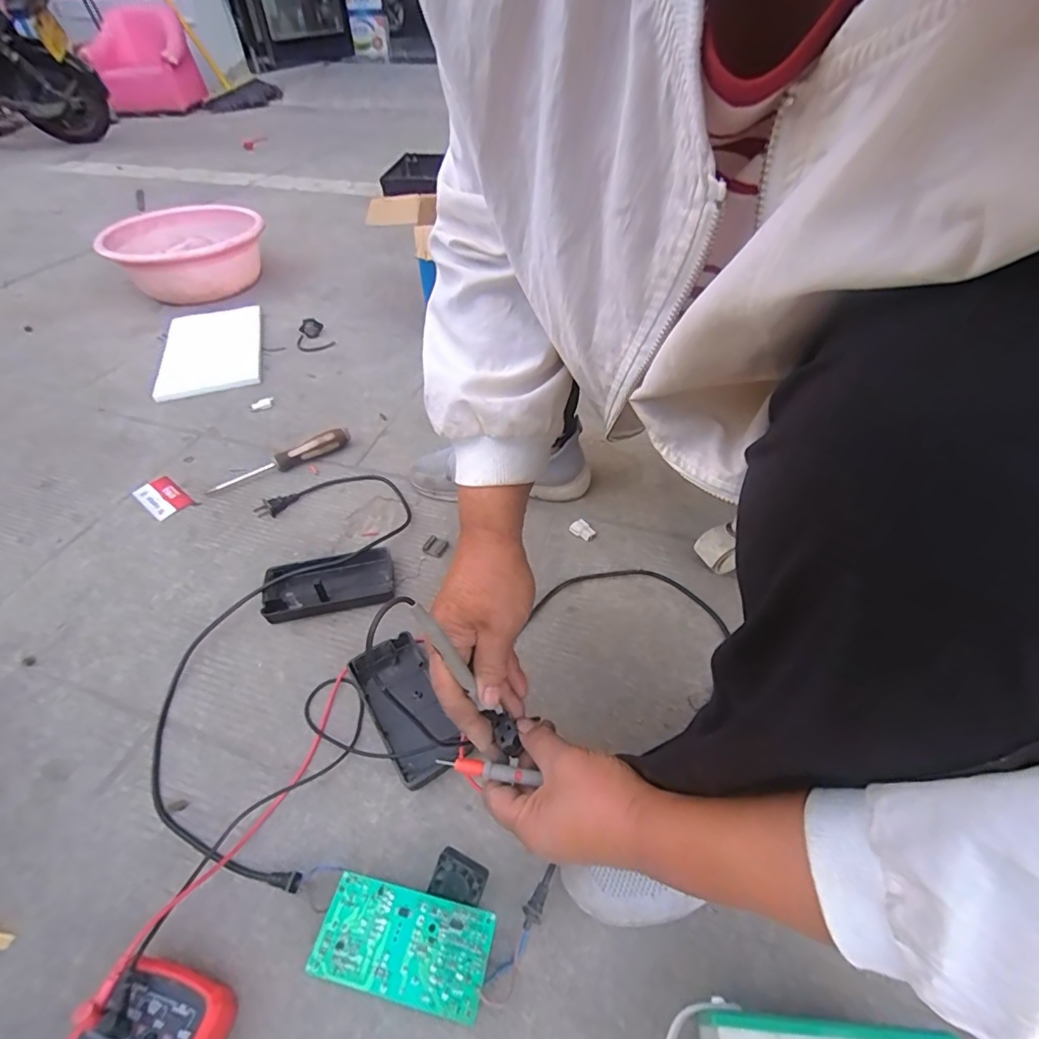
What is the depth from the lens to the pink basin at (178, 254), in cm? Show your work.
Edges: (93, 249), (260, 249)
Physical size across the line of sight ≈ 40.4 cm
Size in the image = 260 − 93 = 167 px
Focal length ≈ 510 px
Distance = focal length × physical size ÷ size in the image = 510 × 40.4 ÷ 167 = 123.4 cm
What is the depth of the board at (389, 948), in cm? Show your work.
Edges: (322, 918), (486, 972)
Physical size across the line of sight ≈ 12.5 cm
Size in the image = √((486 − 322)² + (972 − 918)²) = 173 px
Distance = focal length × physical size ÷ size in the image = 510 × 12.5 ÷ 173 = 36.8 cm
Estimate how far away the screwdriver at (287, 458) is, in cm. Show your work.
Edges: (207, 493), (349, 433)
Physical size across the line of sight ≈ 22.9 cm
Size in the image = √((349 − 207)² + (493 − 433)²) = 154 px
Distance = focal length × physical size ÷ size in the image = 510 × 22.9 ÷ 154 = 75.8 cm
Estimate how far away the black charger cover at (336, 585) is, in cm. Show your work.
Edges: (262, 598), (394, 573)
Physical size across the line of sight ≈ 15.9 cm
Size in the image = √((394 − 262)² + (598 − 573)²) = 134 px
Distance = focal length × physical size ÷ size in the image = 510 × 15.9 ÷ 134 = 60.5 cm
